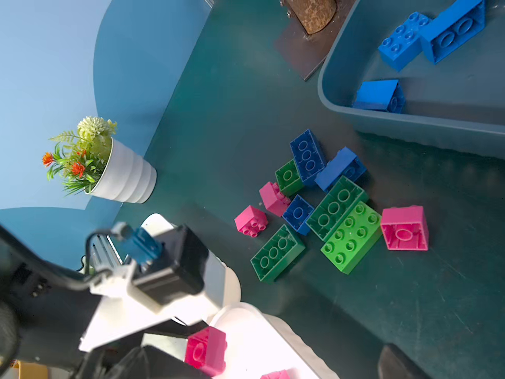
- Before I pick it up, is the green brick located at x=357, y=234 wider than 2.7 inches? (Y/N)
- N.
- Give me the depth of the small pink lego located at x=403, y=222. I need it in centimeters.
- It's 21.6 centimeters away.
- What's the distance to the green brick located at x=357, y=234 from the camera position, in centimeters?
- Close to 25.0 centimeters.
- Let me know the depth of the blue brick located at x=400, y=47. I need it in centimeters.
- Maybe 28.1 centimeters.
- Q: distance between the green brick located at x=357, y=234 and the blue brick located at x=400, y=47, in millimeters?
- Approximately 200 millimeters.
